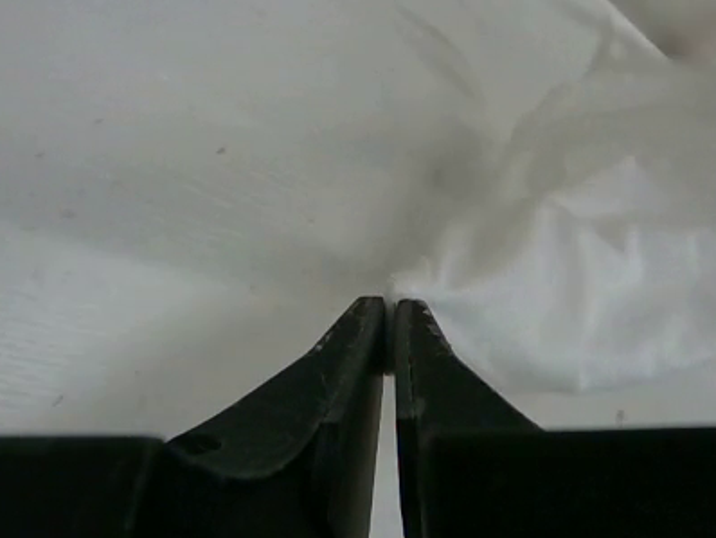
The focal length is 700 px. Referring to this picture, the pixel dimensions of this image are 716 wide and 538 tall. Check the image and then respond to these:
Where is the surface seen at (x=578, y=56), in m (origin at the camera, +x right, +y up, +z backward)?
(0.193, 0.186, -0.593)

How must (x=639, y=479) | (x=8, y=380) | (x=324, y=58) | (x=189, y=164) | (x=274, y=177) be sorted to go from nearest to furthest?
(x=639, y=479) < (x=8, y=380) < (x=189, y=164) < (x=274, y=177) < (x=324, y=58)

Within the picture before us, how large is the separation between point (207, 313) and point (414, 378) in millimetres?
208

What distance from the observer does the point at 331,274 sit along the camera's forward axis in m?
0.345

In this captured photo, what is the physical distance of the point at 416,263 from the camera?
38.4cm

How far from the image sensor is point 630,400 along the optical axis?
49.8cm

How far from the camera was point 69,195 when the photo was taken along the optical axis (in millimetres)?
270

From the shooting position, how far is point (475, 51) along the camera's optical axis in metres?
0.485

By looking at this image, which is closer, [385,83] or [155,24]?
[155,24]

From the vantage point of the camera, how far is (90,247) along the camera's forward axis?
0.271m

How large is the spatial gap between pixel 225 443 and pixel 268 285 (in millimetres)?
244

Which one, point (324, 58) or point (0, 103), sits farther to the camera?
point (324, 58)

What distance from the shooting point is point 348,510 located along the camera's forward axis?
0.107m

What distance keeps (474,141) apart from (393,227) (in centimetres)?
11.0

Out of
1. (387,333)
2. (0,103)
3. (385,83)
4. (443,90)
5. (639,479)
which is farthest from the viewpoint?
(443,90)

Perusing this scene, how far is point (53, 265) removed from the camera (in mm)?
261

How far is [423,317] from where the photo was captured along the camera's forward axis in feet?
0.430

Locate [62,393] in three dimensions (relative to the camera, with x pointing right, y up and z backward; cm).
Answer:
(-10.2, -4.3, -25.2)

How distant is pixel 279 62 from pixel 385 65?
81 mm

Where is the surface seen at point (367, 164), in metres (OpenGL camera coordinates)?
(0.006, 0.057, -0.382)

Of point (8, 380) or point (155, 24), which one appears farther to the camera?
point (155, 24)

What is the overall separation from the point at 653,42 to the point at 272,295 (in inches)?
24.30

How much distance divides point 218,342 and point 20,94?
4.78 inches
